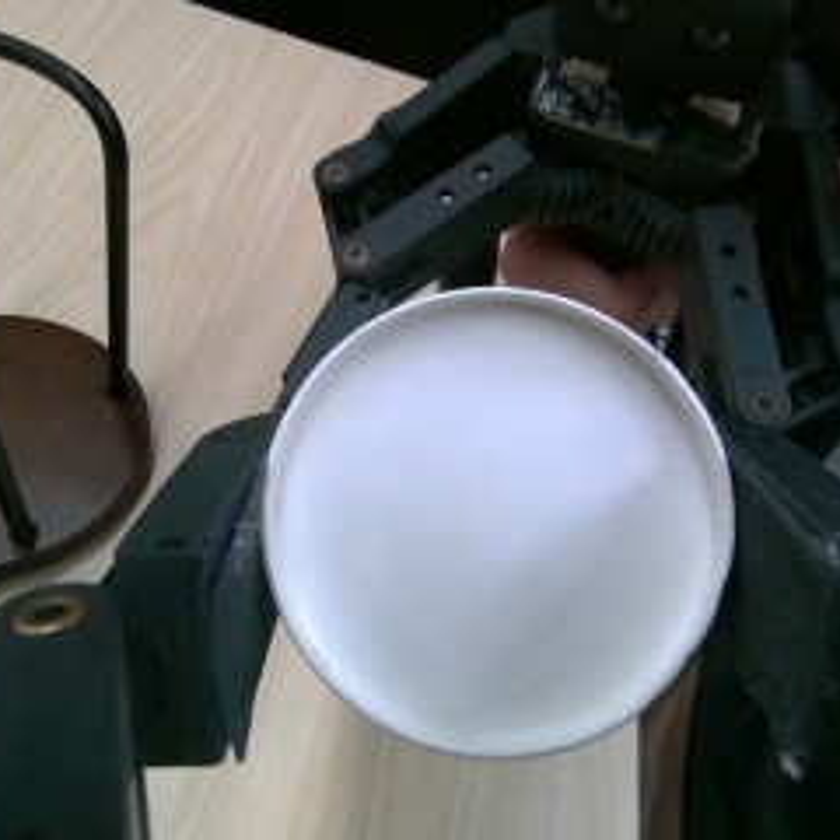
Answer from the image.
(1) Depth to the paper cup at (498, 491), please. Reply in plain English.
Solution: The depth of the paper cup at (498, 491) is 86 millimeters.
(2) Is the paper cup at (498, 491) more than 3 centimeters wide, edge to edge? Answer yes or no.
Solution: yes
